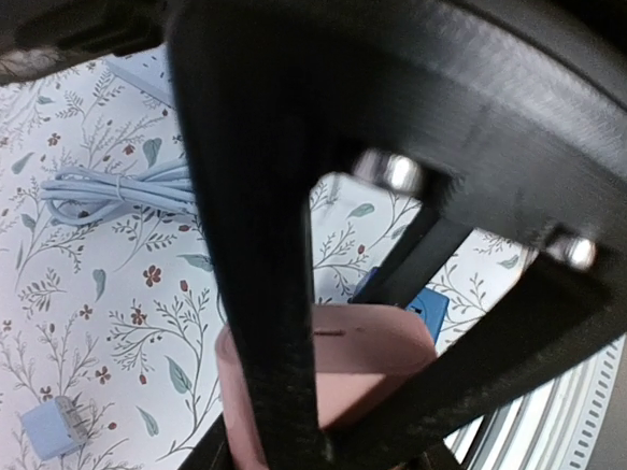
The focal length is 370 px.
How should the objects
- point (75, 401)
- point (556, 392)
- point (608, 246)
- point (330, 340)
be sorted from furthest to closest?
point (556, 392)
point (75, 401)
point (330, 340)
point (608, 246)

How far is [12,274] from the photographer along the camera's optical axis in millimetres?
265

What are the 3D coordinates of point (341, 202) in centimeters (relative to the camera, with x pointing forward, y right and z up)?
(31.8, 2.4, 2.8)

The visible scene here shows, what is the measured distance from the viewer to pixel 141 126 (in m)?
0.328

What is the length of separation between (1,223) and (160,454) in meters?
0.273

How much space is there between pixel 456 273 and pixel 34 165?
0.431 metres

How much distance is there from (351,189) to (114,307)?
8.94 inches

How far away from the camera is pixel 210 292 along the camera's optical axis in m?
0.281

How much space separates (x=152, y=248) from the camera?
11.34 inches

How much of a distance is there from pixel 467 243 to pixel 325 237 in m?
0.131

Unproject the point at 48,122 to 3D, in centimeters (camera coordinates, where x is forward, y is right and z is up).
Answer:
(32.3, -29.5, 12.6)

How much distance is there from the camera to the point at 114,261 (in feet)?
0.922

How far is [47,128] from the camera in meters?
0.320

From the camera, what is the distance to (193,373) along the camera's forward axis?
0.258m

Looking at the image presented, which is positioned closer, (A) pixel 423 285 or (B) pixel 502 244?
(A) pixel 423 285

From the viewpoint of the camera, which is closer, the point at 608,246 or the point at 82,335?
the point at 608,246

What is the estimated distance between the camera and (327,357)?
0.062 metres

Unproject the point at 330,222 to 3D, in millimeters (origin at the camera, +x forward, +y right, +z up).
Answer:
(311, 15, 11)

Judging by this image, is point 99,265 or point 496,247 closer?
point 99,265

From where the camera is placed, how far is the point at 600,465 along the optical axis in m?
0.245

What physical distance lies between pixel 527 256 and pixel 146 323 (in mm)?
350

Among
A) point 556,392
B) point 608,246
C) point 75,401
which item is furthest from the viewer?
point 556,392

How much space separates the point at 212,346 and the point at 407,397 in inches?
9.42
